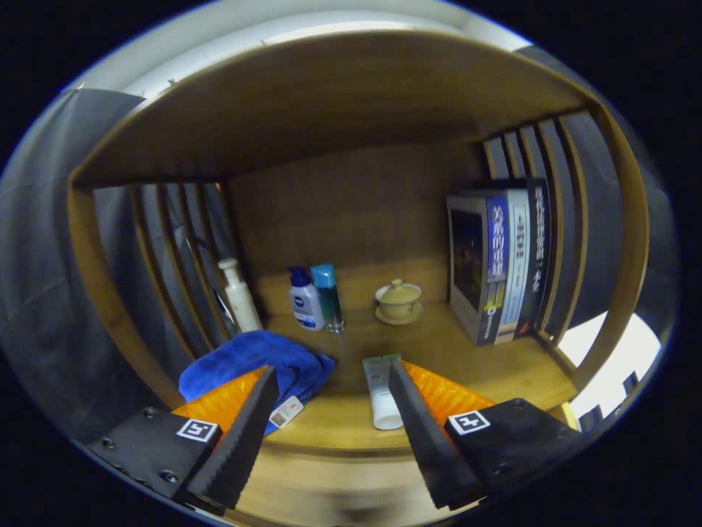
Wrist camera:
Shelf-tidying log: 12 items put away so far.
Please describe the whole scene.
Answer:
A fisheye view shows a wooden shelf with slatted sides, with the two jaws of a gripper reaching in from the bottom. On the shelf are a blue cloth, several bottles, a white tube, a small lidded bowl and a few upright books. Dark grey fabric hangs around the outside of the shelf.
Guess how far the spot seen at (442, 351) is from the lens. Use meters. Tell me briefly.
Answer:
Depth: 0.333 m.
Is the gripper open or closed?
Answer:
It is open.
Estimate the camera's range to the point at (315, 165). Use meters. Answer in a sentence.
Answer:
I'd estimate 0.433 m.
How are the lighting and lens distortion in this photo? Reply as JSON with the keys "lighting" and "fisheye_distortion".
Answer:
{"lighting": "dim inside the shelf, brighter outside it", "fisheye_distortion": true}
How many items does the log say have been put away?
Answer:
The log says 12 items have been put away so far.
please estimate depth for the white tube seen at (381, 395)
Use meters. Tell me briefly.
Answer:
Looks like 0.226 m.
